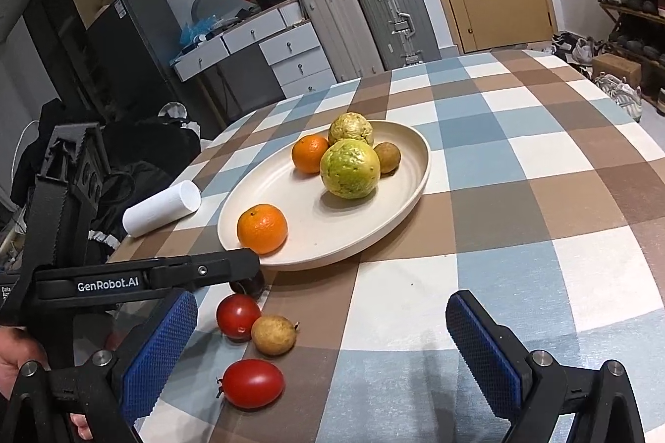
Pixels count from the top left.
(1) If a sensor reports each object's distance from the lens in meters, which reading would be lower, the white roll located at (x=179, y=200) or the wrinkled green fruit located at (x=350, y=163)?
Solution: The wrinkled green fruit.
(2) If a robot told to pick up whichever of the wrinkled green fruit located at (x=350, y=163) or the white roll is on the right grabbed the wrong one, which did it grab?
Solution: The white roll.
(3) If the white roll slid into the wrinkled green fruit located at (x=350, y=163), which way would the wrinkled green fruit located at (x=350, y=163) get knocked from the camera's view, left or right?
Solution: Right.
